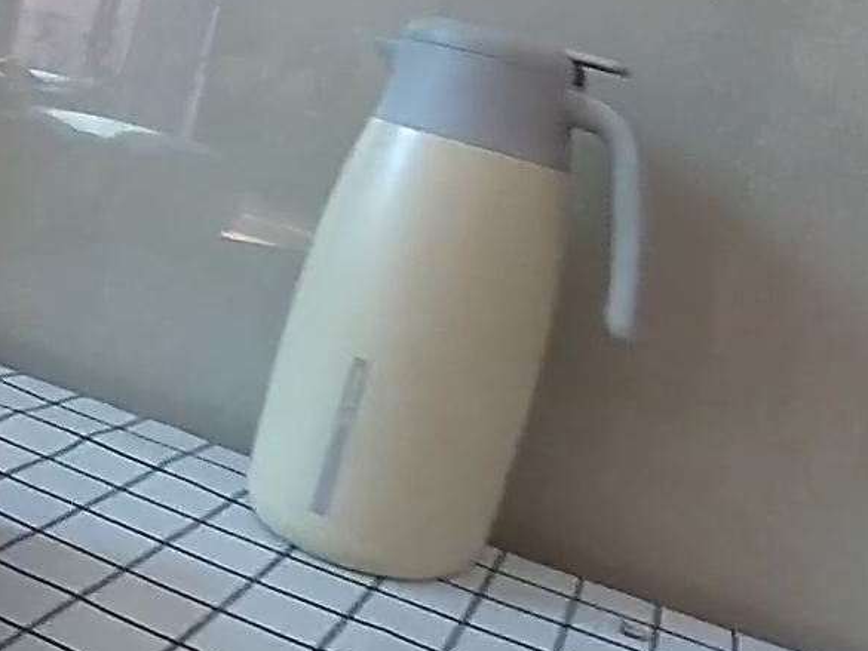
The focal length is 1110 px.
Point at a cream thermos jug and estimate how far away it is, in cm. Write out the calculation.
Pixel: (414, 337)
Edge pixels: (376, 573), (551, 48)
Size in the image = sqrt((551 - 376)^2 + (573 - 48)^2) = 553 px
True size ≈ 27.1 cm
Depth = focal length * true size / size in the image = 1110 * 27.1 / 553 = 54.4 cm
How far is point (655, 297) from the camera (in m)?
0.61
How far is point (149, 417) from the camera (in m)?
0.73
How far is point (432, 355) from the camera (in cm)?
52.0
